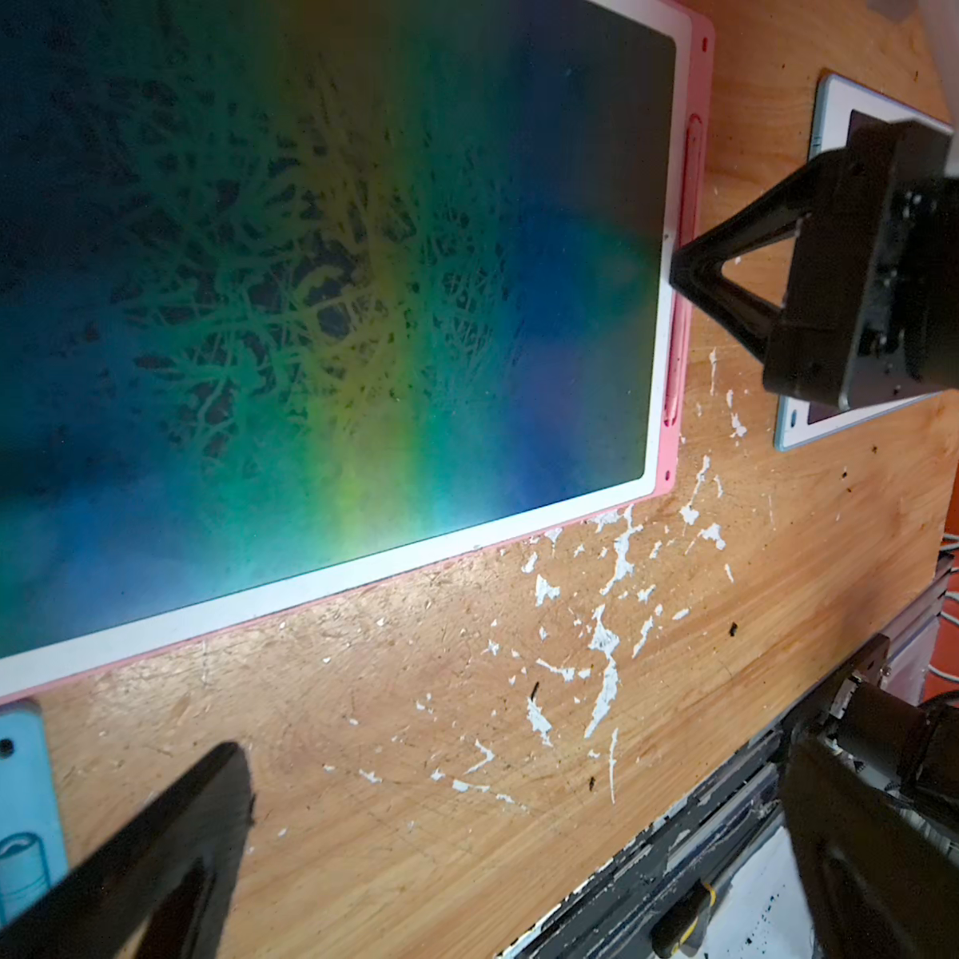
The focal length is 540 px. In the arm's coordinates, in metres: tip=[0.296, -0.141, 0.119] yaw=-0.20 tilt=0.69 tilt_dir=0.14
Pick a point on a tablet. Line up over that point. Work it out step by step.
Tablet: pixel (213, 314)
Where the gripper would land: (325, 573)
Offset right in the picture ≈ -0.022 m
Offset up in the picture ≈ 0.074 m
Picture right, in the arm's axes = (cos(yaw), sin(yaw)) = (cos(-0.20), sin(-0.20)) = (0.980, -0.199)
Picture up, in the arm's axes = (-sin(yaw), cos(yaw)) = (0.199, 0.980)
Move = offset right × picture right + offset up × picture up = -0.022 × (0.980, -0.199) + 0.074 × (0.199, 0.980) = (-0.007, 0.077) m
Goal = tip + move = (0.296, -0.141) + (-0.007, 0.077) = (0.289, -0.064) m
Distance to move = √((-0.007)² + 0.077²) = 0.077 m
Lined up before moving (within 0.02 m)? 0.077 ≥ 0.02, so no
